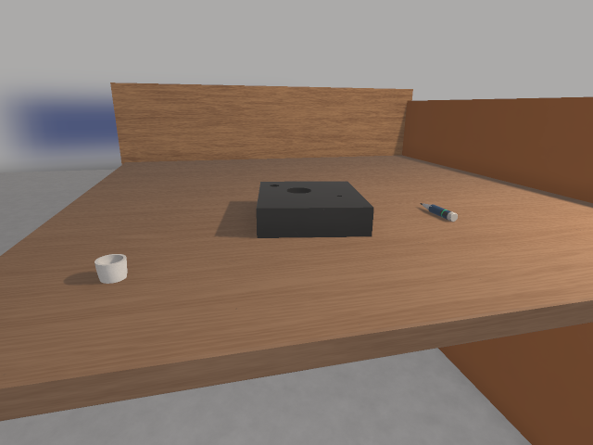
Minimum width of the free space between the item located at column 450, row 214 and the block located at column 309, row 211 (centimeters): 13 cm
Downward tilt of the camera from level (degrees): 18 deg
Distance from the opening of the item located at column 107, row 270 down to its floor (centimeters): 2 cm
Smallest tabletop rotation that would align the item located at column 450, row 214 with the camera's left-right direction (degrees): 74 deg
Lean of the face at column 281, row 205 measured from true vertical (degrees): 88 deg
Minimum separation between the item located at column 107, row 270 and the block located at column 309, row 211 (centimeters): 17 cm
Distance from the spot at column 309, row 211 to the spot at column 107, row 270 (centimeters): 26 cm
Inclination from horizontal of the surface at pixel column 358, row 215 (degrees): 90 deg
